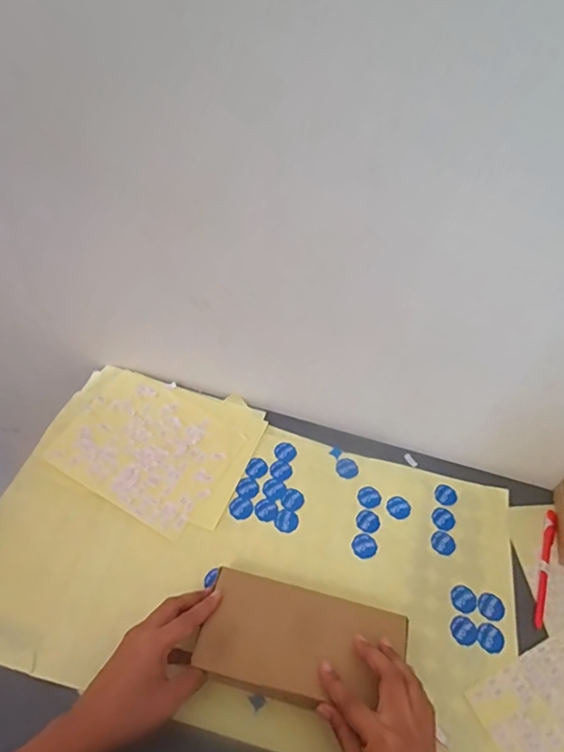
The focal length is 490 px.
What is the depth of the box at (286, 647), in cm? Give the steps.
Edges: (214, 587), (407, 643)
True span parallel to the image plane ≈ 19.4 cm
Apparent span = √((407 - 214)² + (643 - 587)²) = 201 px
Distance from the camera = focal length × true span / apparent span = 490 × 19.4 / 201 = 47.3 cm
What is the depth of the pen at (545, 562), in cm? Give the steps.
Edges: (553, 509), (536, 628)
True span parallel to the image plane ≈ 13.7 cm
Apparent span = √((553 - 536)² + (628 - 509)²) = 120 px
Distance from the camera = focal length × true span / apparent span = 490 × 13.7 / 120 = 55.9 cm
